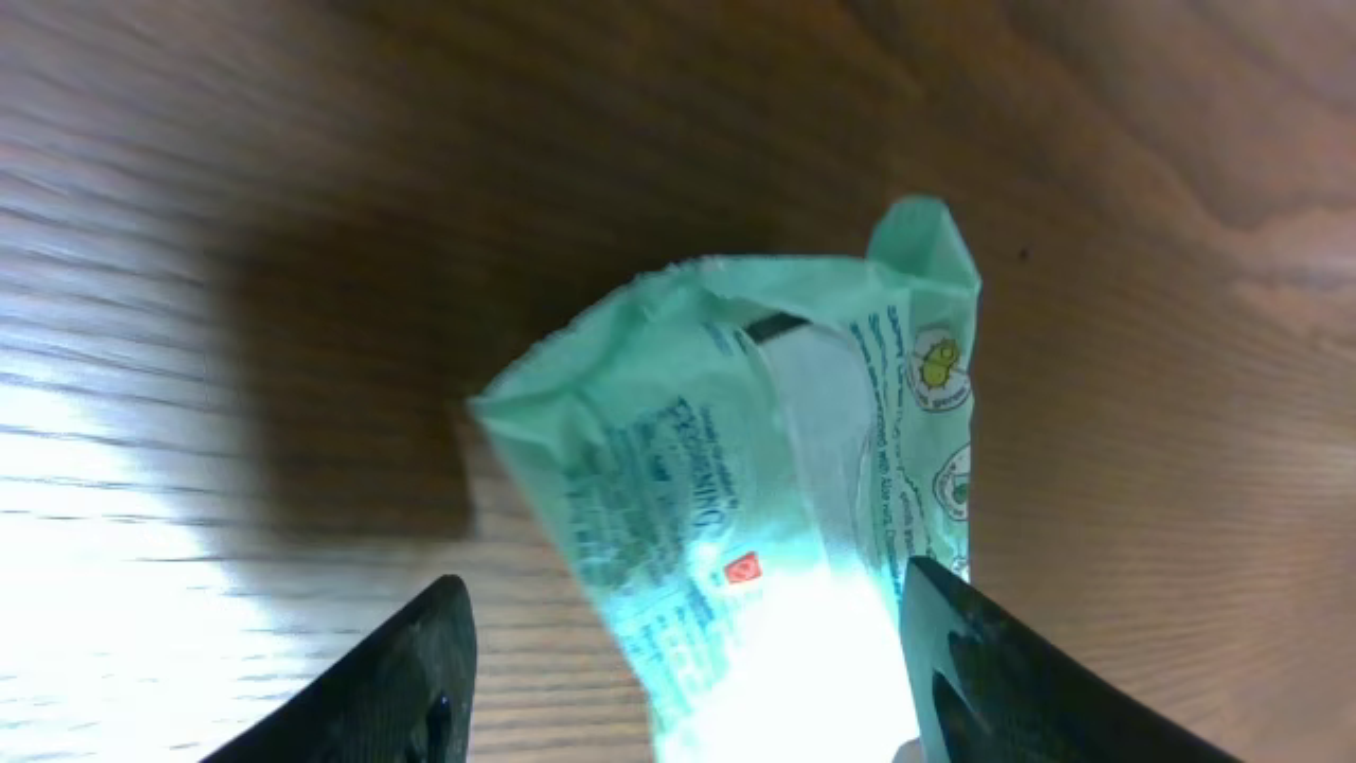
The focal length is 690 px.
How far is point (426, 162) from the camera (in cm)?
9.0
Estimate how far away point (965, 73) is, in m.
0.128
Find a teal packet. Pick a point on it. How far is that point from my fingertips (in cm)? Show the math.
Where the fingertips would meet: pixel (670, 631), depth ≈ 9.5 cm
Teal packet: pixel (674, 410), depth ≈ 9.0 cm
Ahead = object depth − fingertip depth = 9.0 − 9.5 = -0.5 cm
Right of the fingertips ≈ 0.1 cm
Down from the fingertips ≈ -3.1 cm
Straight-line distance = √(ahead² + right² + down²) = √((-0.5)² + 0.1² + (-3.1)²) = 3.1 cm
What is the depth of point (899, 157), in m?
0.126
